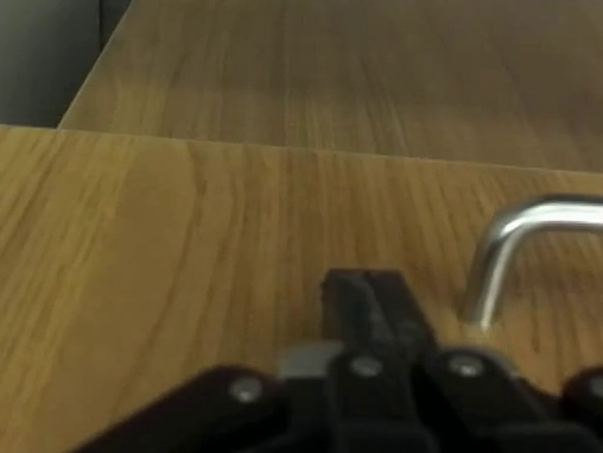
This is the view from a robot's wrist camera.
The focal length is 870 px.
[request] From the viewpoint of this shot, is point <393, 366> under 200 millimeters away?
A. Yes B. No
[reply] A
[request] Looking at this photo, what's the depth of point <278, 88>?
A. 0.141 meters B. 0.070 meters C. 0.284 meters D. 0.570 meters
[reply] D
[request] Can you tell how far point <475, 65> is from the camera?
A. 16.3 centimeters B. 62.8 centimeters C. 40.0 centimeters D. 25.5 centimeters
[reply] B
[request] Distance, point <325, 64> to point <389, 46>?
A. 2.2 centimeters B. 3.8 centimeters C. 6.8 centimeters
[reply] C
